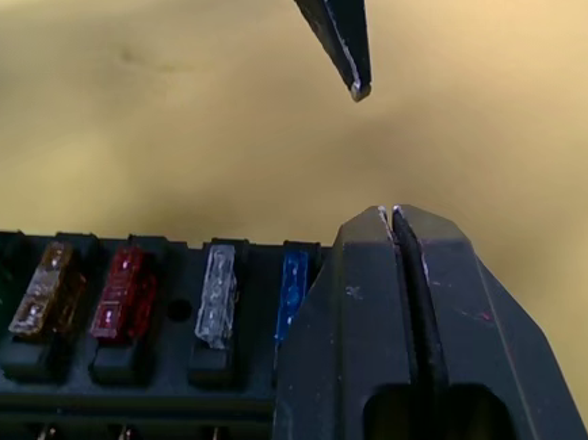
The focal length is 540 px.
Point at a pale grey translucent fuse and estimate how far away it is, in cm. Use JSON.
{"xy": [214, 321], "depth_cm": 9.3}
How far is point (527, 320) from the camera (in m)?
0.068
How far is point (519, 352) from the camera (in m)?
0.063
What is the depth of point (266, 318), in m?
0.101
